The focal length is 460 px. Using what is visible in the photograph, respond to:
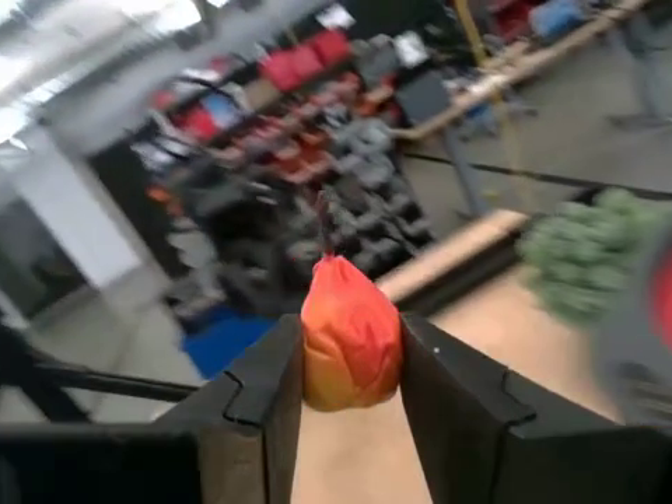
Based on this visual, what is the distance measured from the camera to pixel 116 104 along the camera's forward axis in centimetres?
452.3

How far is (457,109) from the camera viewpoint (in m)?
2.38

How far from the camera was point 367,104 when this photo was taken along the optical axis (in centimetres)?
246.2

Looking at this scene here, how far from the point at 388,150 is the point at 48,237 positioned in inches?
156.16

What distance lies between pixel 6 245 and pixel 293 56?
4.06m

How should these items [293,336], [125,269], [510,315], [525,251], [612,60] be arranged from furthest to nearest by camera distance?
1. [125,269]
2. [612,60]
3. [510,315]
4. [525,251]
5. [293,336]

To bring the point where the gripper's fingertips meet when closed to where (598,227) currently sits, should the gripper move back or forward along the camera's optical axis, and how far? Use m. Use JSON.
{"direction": "forward", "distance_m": 0.312}

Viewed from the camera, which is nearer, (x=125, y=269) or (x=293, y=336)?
(x=293, y=336)

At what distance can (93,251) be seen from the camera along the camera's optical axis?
191.00 inches

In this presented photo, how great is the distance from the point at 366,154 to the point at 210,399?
2450mm

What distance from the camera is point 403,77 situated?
233.5 centimetres

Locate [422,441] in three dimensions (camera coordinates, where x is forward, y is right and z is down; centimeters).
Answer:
(8.7, 1.6, 3.6)

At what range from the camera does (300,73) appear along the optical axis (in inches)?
89.96

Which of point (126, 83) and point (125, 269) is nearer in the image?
point (126, 83)

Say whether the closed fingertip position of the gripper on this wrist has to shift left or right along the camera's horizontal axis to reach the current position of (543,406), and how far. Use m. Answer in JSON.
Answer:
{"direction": "right", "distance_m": 0.025}

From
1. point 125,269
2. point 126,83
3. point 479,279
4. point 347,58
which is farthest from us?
point 125,269

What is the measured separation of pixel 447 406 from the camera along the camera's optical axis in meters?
0.07

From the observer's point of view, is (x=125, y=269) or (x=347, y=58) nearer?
(x=347, y=58)

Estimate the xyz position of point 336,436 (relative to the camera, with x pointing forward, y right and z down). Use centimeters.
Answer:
(57.3, 0.0, 23.3)

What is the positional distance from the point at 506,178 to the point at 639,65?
935 millimetres

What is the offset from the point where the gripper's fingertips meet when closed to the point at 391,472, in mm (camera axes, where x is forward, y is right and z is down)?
(374, 55, 214)

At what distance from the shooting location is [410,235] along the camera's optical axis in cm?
265.6

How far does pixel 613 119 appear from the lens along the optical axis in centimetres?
305.5

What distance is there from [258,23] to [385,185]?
296.8 centimetres

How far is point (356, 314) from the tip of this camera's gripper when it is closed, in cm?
1.6

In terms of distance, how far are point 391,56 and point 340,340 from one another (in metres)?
2.84

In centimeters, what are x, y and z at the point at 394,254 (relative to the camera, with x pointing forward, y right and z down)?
(266.2, 33.0, 1.4)
